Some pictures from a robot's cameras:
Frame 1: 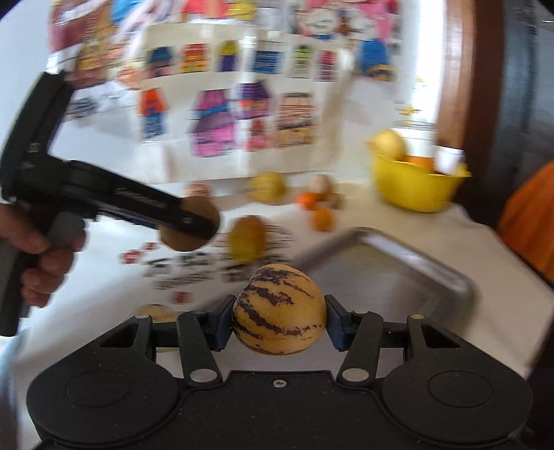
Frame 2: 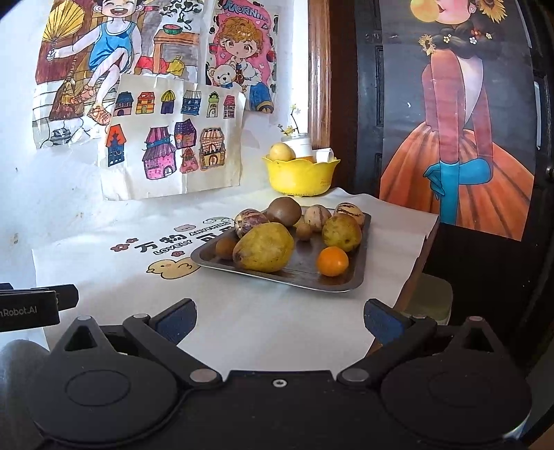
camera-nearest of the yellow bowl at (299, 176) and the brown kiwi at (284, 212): the brown kiwi
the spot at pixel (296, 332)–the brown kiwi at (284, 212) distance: 265 mm
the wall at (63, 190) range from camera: 352 mm
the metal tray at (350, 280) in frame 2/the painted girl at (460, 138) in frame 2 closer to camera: the metal tray
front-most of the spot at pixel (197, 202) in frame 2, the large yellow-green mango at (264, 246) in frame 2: the large yellow-green mango at (264, 246) in frame 2
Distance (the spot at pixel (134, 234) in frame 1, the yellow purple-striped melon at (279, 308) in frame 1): 321 mm
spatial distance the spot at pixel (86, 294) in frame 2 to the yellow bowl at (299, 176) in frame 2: 532 mm
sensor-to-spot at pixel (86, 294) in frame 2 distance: 228 mm
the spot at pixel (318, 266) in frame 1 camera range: 309 mm
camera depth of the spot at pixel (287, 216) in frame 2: 439 mm
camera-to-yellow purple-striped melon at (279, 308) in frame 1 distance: 109 mm
